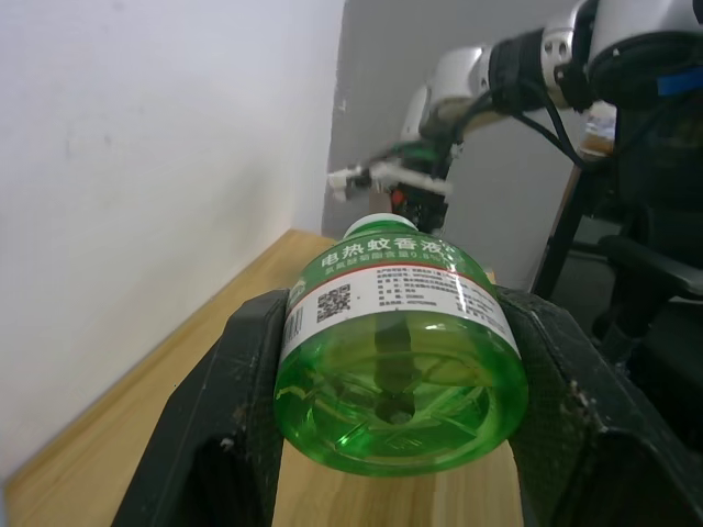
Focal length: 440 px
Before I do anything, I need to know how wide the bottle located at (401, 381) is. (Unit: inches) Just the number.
1.5
